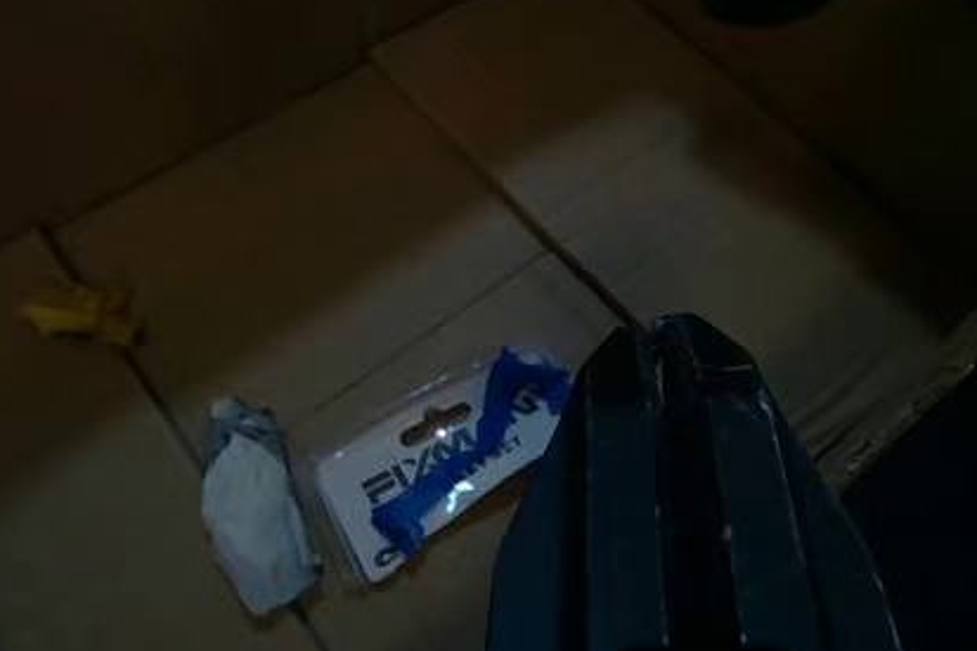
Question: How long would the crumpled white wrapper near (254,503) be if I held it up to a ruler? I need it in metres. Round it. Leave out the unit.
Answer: 0.08

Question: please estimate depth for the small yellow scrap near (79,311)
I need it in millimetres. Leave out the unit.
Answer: 351

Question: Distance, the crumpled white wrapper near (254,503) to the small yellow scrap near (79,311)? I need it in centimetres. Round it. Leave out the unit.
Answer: 10

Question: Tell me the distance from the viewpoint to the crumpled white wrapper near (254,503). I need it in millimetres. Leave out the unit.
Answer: 326

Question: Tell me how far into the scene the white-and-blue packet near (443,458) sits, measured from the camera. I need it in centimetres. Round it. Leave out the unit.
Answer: 35

